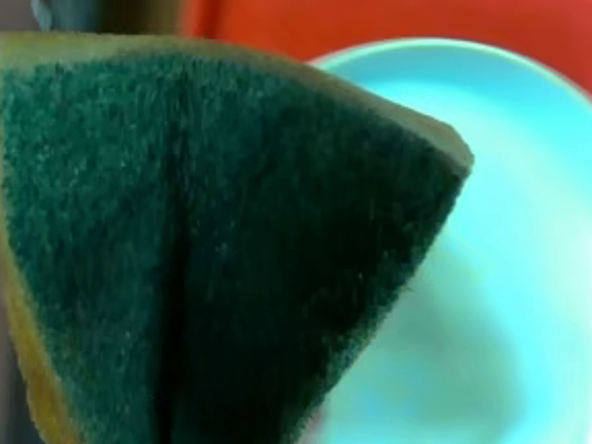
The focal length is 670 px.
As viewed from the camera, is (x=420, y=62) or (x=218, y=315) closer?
(x=218, y=315)

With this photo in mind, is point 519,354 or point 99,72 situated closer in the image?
point 99,72

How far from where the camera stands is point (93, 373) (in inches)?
2.82

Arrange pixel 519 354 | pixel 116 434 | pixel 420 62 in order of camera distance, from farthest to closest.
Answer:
1. pixel 519 354
2. pixel 420 62
3. pixel 116 434

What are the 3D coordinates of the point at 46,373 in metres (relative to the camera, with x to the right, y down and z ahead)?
(-0.029, 0.018, 0.074)

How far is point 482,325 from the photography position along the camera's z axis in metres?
0.222

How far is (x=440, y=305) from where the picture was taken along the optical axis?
8.45 inches

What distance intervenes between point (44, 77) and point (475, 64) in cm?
15.1

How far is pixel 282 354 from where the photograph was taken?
8.0cm

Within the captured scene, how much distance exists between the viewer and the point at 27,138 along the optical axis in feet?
0.246

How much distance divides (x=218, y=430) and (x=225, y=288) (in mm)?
16

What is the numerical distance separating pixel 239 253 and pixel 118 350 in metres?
0.018

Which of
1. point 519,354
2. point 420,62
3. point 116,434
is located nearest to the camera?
point 116,434

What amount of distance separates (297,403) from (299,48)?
13.4 centimetres

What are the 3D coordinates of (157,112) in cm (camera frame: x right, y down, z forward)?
(-1.7, -1.3, 7.8)

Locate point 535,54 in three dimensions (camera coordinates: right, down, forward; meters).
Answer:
(0.073, -0.052, 0.228)

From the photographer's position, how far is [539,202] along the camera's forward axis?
8.93 inches

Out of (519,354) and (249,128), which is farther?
(519,354)

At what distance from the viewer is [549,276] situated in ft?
0.758

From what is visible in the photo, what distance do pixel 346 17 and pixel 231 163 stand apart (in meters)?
0.132

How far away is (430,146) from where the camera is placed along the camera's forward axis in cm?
8.9

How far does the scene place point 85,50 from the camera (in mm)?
82

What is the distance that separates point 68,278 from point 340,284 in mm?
33
